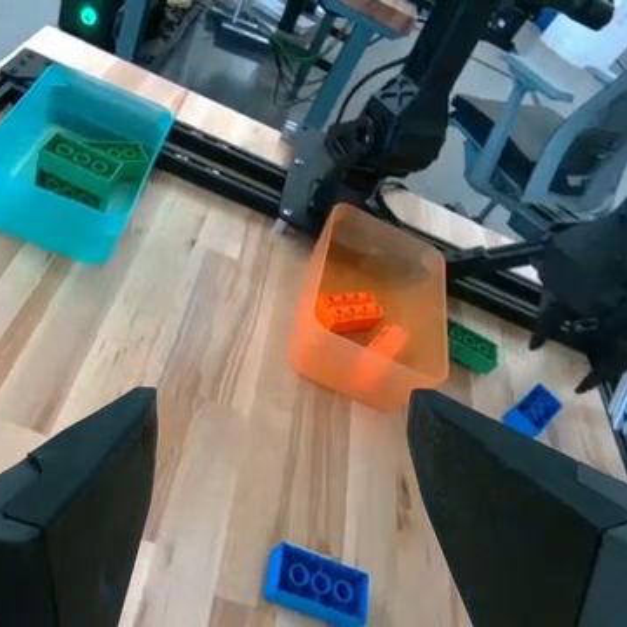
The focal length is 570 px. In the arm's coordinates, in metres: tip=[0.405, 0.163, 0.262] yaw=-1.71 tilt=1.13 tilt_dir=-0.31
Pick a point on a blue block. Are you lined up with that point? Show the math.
Blue block: at (317, 586)
Going straight down, the gripper lands: below the image
Error right in the image ≈ 0.132 m
Error up in the image ≈ 0.061 m
Image right, in the arm's axes = (cos(yaw), sin(yaw)) = (cos(-1.71), sin(-1.71)) = (-0.139, -0.990)
Image up, in the arm's axes = (-sin(yaw), cos(yaw)) = (0.990, -0.139)
Move = error right · image right + error up · image up = 0.132 · (-0.139, -0.990) + 0.061 · (0.990, -0.139) = (0.042, -0.139) m
Target = tip + move = (0.405, 0.163) + (0.042, -0.139) = (0.447, 0.024) m
Length of the move = √(0.042² + (-0.139)²) = 0.145 m
Lined up (within 0.02 m)? 0.145 ≥ 0.02, so no
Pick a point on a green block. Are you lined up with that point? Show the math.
Green block: at (74, 162)
Going straight down, the gripper lands: below the image
Error right in the image ≈ -0.092 m
Error up in the image ≈ 0.376 m
Image right, in the arm's axes = (cos(yaw), sin(yaw)) = (cos(-1.71), sin(-1.71)) = (-0.139, -0.990)
Image up, in the arm's axes = (-sin(yaw), cos(yaw)) = (0.990, -0.139)
Move = error right · image right + error up · image up = -0.092 · (-0.139, -0.990) + 0.376 · (0.990, -0.139) = (0.385, 0.039) m
Target = tip + move = (0.405, 0.163) + (0.385, 0.039) = (0.790, 0.202) m
Length of the move = √(0.385² + 0.039²) = 0.387 m
Lined up (within 0.02 m)? 0.387 ≥ 0.02, so no
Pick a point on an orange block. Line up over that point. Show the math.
Orange block: at (349, 312)
Going straight down, the gripper lands: below the image
Error right in the image ≈ 0.180 m
Error up in the image ≈ 0.306 m
Image right, in the arm's axes = (cos(yaw), sin(yaw)) = (cos(-1.71), sin(-1.71)) = (-0.139, -0.990)
Image up, in the arm's axes = (-sin(yaw), cos(yaw)) = (0.990, -0.139)
Move = error right · image right + error up · image up = 0.180 · (-0.139, -0.990) + 0.306 · (0.990, -0.139) = (0.278, -0.221) m
Target = tip + move = (0.405, 0.163) + (0.278, -0.221) = (0.683, -0.058) m
Length of the move = √(0.278² + (-0.221)²) = 0.355 m
Lined up to begin with (within 0.02 m)? 0.355 ≥ 0.02, so no
